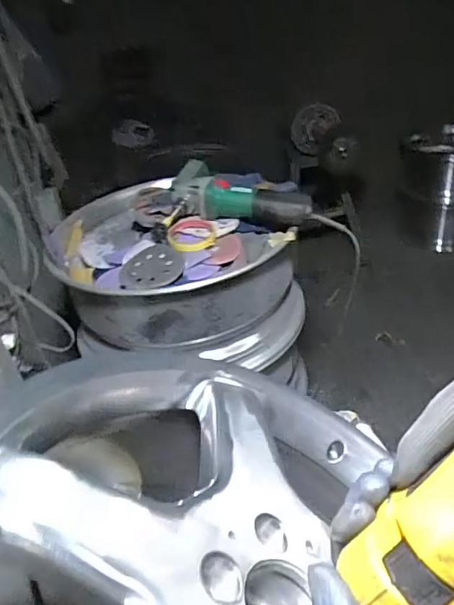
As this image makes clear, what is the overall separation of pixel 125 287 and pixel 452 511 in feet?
2.116

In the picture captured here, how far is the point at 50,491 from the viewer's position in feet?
1.063

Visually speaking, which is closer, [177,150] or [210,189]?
[210,189]

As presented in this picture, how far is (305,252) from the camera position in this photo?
6.271 ft

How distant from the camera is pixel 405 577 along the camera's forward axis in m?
0.231

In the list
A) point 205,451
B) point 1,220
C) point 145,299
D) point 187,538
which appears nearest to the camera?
point 187,538

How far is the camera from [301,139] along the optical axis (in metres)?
1.855

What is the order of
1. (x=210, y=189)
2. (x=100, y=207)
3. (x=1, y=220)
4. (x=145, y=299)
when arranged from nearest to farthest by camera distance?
1. (x=1, y=220)
2. (x=145, y=299)
3. (x=210, y=189)
4. (x=100, y=207)

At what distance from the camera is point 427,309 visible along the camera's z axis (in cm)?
225.8

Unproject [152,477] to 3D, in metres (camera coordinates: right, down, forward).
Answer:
(-0.092, 0.217, 0.597)

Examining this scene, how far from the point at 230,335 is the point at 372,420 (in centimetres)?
86.2

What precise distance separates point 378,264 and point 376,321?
11.39 inches

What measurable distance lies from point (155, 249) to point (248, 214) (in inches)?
6.99

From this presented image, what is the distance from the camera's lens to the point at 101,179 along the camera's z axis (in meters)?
1.709

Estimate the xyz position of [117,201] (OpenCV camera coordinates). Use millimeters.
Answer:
(-246, -227, 1081)

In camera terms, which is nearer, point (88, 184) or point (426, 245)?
point (88, 184)

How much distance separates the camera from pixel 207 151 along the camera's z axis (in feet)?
5.386

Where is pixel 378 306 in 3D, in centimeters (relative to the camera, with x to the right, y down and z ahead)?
(70.6, 1.8, 224.5)

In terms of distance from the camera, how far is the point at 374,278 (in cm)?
217.4

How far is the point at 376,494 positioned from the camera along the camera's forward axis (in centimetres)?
27.6

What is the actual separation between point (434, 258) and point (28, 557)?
2.147 metres

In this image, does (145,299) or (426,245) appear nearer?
(145,299)

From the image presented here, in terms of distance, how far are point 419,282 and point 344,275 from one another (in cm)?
44.8
